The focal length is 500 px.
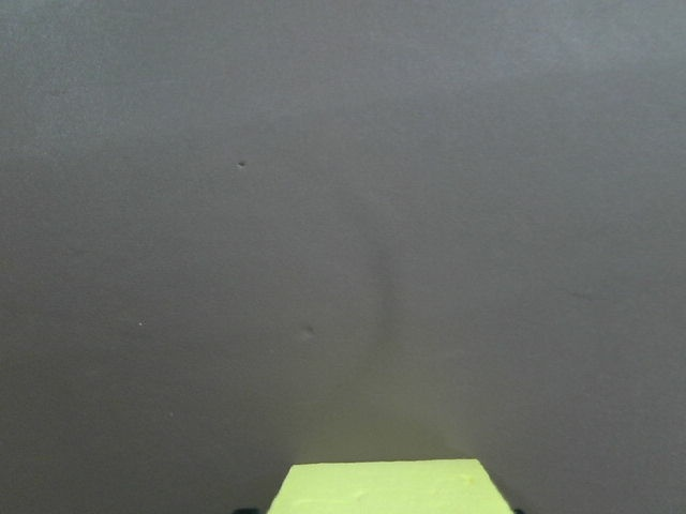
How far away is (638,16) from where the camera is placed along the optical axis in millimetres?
182

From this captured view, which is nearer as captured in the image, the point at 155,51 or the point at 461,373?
the point at 461,373

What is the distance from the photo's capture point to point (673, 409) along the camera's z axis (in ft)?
0.543

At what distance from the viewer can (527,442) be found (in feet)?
0.549

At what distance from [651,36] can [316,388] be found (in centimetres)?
17.5

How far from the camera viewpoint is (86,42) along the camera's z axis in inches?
7.69

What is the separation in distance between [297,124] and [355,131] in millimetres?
22

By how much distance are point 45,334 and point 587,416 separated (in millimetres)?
194

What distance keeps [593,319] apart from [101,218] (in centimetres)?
18.1

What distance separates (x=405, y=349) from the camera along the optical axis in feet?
0.570

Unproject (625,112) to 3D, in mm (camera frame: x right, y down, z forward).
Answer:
(101, -53, 178)

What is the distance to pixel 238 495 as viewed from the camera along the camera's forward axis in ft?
0.564

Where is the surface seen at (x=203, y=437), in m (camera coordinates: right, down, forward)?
(-0.049, 0.062, 0.175)

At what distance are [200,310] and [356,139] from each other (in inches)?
3.31

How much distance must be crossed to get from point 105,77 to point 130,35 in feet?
0.063

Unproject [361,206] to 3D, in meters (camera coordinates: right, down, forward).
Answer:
(0.007, -0.020, 0.180)

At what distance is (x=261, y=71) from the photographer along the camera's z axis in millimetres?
189

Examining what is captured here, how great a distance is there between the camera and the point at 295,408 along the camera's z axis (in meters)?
0.174

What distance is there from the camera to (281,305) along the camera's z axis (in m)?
0.178
